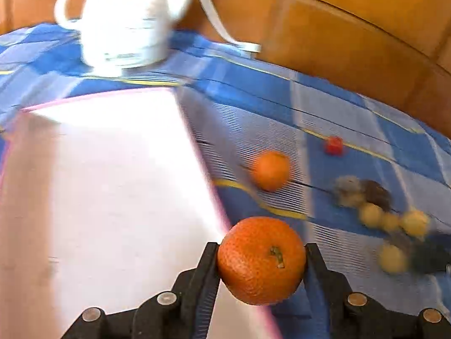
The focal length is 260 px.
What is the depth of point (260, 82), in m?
0.411
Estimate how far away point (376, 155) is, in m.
0.381
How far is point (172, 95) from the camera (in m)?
0.261
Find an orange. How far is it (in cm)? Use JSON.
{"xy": [261, 257], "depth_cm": 9.6}
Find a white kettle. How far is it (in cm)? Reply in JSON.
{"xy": [131, 9], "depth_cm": 25.6}
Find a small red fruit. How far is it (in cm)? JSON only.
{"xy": [333, 144], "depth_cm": 33.3}
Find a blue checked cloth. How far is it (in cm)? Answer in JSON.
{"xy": [242, 105], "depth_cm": 34.3}
